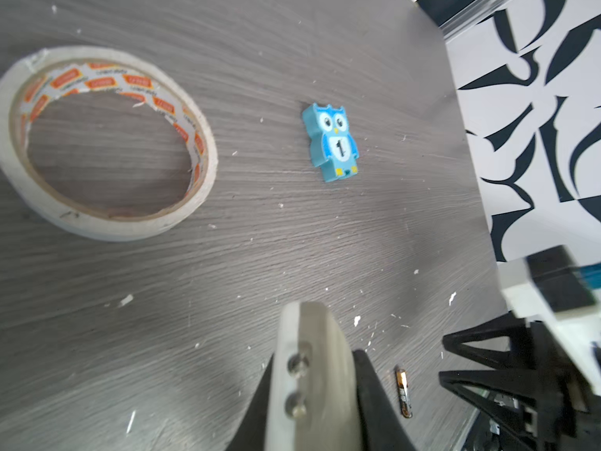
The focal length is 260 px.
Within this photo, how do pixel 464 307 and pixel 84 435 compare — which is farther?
pixel 464 307

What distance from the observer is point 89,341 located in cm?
13.8

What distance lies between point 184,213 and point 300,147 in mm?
135

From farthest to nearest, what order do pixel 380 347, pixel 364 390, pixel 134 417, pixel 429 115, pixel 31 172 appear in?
pixel 429 115, pixel 380 347, pixel 134 417, pixel 31 172, pixel 364 390

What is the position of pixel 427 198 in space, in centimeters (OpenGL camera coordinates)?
(20.5, 4.1, -40.8)

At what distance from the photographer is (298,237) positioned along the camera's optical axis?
23.1 cm

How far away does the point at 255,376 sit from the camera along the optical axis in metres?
0.187

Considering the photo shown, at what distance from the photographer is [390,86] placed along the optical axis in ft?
1.285

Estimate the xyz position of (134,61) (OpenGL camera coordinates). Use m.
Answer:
(-0.091, 0.084, -0.147)

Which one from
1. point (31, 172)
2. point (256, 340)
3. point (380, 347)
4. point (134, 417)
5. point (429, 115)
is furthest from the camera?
point (429, 115)

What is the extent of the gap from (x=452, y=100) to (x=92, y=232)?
0.691m

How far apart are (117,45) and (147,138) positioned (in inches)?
2.17

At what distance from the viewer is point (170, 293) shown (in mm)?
162

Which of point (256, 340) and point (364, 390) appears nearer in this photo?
point (364, 390)

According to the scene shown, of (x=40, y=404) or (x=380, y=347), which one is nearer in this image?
(x=40, y=404)

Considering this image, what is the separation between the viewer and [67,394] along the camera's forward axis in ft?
0.428

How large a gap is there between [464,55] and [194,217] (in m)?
0.797

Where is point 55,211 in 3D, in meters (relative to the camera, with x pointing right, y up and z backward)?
(-0.104, 0.006, -0.119)

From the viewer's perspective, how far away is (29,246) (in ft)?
0.427

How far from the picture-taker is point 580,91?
495 millimetres

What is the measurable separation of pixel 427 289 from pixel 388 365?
12.8 cm

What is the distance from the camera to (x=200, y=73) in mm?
197

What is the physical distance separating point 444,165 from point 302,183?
37.1 cm
